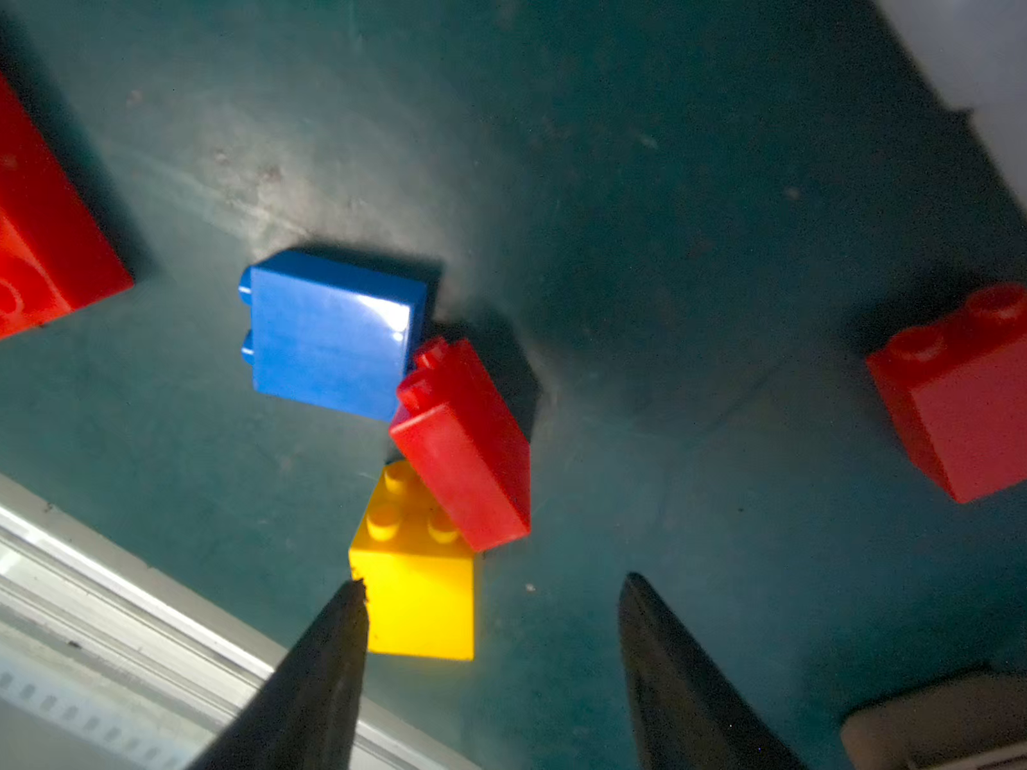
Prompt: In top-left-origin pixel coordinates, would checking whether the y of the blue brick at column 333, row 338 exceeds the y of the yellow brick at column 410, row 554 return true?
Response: no

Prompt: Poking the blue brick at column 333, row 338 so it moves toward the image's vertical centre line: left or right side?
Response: left

